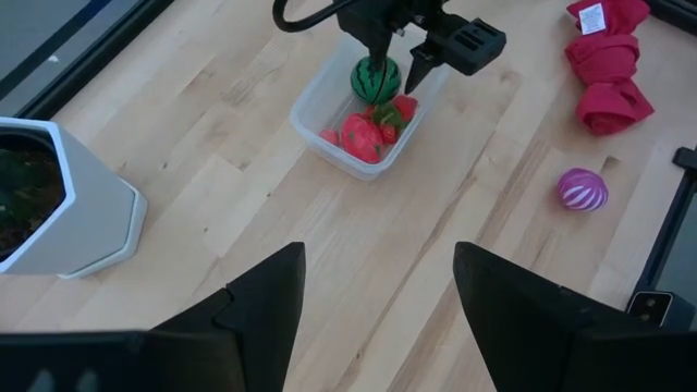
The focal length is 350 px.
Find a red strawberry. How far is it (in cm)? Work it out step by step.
Location: (362, 136)
Edge pixels: (343, 127), (384, 148)
Size in the image = √((384 - 343)² + (148 - 127)²) = 46 px
Physical size ≈ 5.3 cm
Depth = focal length · physical size / size in the image = 350 · 5.3 / 46 = 40.3 cm
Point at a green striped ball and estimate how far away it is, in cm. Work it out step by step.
Location: (376, 83)
Edge pixels: (351, 80), (400, 80)
Size in the image = 400 - 351 = 49 px
Physical size ≈ 5.9 cm
Depth = focal length · physical size / size in the image = 350 · 5.9 / 49 = 42.1 cm
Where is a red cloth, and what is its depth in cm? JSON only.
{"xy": [613, 107], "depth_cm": 41.7}
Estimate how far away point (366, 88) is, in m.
0.420
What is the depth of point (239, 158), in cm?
44.2
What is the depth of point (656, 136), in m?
0.463
